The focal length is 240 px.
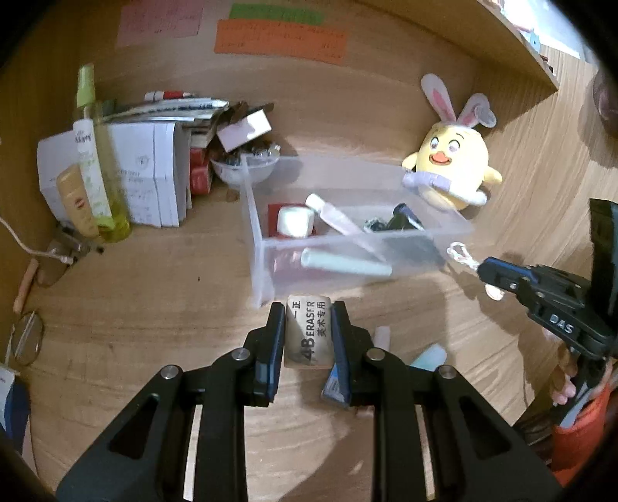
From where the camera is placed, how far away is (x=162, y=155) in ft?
0.661

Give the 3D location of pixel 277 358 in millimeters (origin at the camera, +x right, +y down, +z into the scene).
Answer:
(-12, 41, 83)

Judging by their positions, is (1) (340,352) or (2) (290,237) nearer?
(1) (340,352)

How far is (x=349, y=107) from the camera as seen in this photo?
36.9cm

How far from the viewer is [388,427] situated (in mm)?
46

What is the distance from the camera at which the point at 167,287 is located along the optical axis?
8.03 inches

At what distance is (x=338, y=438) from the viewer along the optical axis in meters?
0.133

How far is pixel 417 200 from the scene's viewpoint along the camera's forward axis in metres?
0.334

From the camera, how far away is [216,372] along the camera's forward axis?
0.067 m

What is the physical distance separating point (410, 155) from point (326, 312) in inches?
18.21

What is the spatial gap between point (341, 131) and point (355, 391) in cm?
42.9

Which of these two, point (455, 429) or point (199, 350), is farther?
point (199, 350)

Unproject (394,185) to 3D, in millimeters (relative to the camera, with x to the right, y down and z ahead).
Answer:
(141, -105, 364)

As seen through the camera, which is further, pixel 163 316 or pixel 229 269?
pixel 229 269

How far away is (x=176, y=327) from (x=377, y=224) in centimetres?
26.8

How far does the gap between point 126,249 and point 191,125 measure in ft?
0.542

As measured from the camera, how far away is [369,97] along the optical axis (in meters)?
0.361

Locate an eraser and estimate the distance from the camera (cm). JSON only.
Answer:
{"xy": [309, 334], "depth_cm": 11.6}
